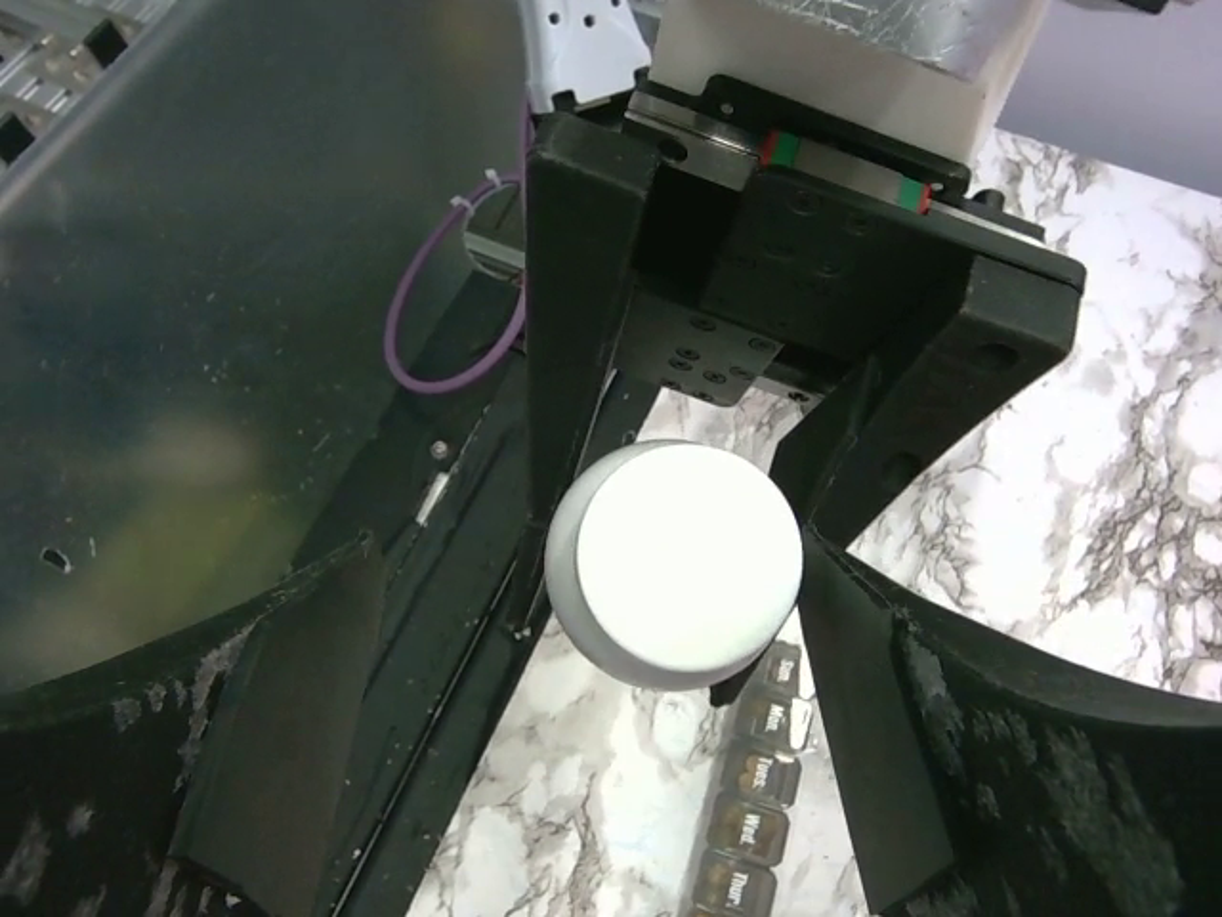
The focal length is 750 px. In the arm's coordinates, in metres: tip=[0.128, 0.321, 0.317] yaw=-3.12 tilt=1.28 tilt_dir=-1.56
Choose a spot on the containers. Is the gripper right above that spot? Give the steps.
Containers: at (753, 803)
Where the gripper would land: (585, 561)
Error right in the picture ≈ 0.084 m
Error up in the picture ≈ -0.051 m
Picture right, in the arm's axes = (cos(yaw), sin(yaw)) = (cos(-3.12), sin(-3.12)) = (-1.000, -0.022)
Picture up, in the arm's axes = (-sin(yaw), cos(yaw)) = (0.022, -1.000)
Move = error right × picture right + error up × picture up = 0.084 × (-1.000, -0.022) + (-0.051) × (0.022, -1.000) = (-0.085, 0.049) m
New position = tip + move = (0.128, 0.321) + (-0.085, 0.049) = (0.043, 0.370) m
Distance to move = √((-0.085)² + 0.049²) = 0.098 m
Lined up (within 0.02 m)? 0.098 ≥ 0.02, so no
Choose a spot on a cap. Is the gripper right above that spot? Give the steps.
Cap: at (674, 560)
Where the gripper would land: (585, 561)
Error right in the picture ≈ 0.015 m
Error up in the picture ≈ -0.006 m
Picture right, in the arm's axes = (cos(yaw), sin(yaw)) = (cos(-3.12), sin(-3.12)) = (-1.000, -0.022)
Picture up, in the arm's axes = (-sin(yaw), cos(yaw)) = (0.022, -1.000)
Move = error right × picture right + error up × picture up = 0.015 × (-1.000, -0.022) + (-0.006) × (0.022, -1.000) = (-0.015, 0.006) m
New position = tip + move = (0.128, 0.321) + (-0.015, 0.006) = (0.113, 0.327) m
Distance to move = √((-0.015)² + 0.006²) = 0.016 m
Lined up (within 0.02 m)? 0.016 < 0.02, so yes
